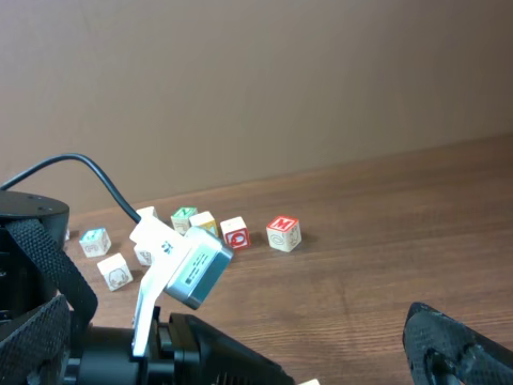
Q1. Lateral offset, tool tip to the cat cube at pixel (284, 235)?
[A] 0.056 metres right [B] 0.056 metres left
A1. A

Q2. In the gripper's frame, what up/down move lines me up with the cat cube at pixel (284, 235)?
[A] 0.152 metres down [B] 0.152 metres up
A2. A

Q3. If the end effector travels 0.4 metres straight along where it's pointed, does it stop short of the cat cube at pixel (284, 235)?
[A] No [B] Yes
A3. A

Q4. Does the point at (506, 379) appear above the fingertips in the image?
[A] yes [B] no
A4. B

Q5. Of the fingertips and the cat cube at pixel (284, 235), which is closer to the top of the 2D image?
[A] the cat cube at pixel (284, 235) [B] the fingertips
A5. A

